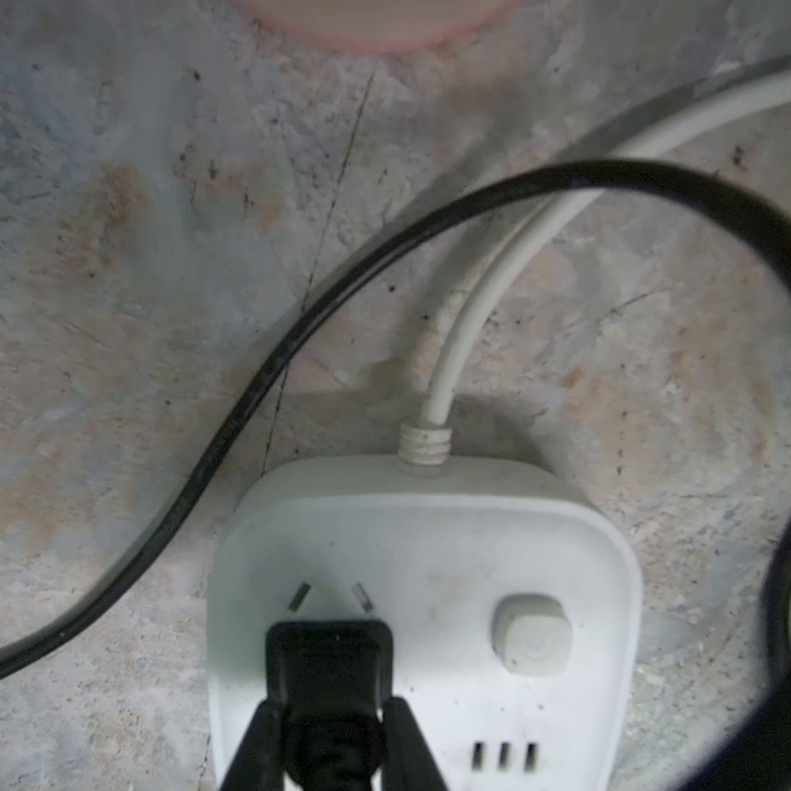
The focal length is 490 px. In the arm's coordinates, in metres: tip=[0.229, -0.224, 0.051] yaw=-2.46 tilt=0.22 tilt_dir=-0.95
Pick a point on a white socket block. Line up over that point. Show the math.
White socket block: at (473, 537)
Where the gripper would land: (332, 714)
Gap right in the image ≈ 0.029 m
Gap up in the image ≈ 0.029 m
Image right, in the arm's axes = (cos(yaw), sin(yaw)) = (cos(-2.46), sin(-2.46)) = (-0.777, -0.630)
Image up, in the arm's axes = (-sin(yaw), cos(yaw)) = (0.630, -0.777)
Move = gap right × image right + gap up × image up = 0.029 × (-0.777, -0.630) + 0.029 × (0.630, -0.777) = (-0.004, -0.041) m
Goal = tip + move = (0.229, -0.224) + (-0.004, -0.041) = (0.225, -0.265) m
Length of the move = √((-0.004)² + (-0.041)²) = 0.041 m
Already lined up (within 0.02 m)? 0.041 ≥ 0.02, so no
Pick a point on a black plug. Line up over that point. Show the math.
Black plug: at (327, 652)
Where the gripper would land: (332, 714)
Gap right in the image ≈ -0.001 m
Gap up in the image ≈ 0.010 m
Image right, in the arm's axes = (cos(yaw), sin(yaw)) = (cos(-2.46), sin(-2.46)) = (-0.777, -0.630)
Image up, in the arm's axes = (-sin(yaw), cos(yaw)) = (0.630, -0.777)
Move = gap right × image right + gap up × image up = -0.001 × (-0.777, -0.630) + 0.010 × (0.630, -0.777) = (0.007, -0.007) m
Goal = tip + move = (0.229, -0.224) + (0.007, -0.007) = (0.236, -0.231) m
Length of the move = √(0.007² + (-0.007)²) = 0.010 m
Already lined up (within 0.02 m)? 0.010 < 0.02, so yes
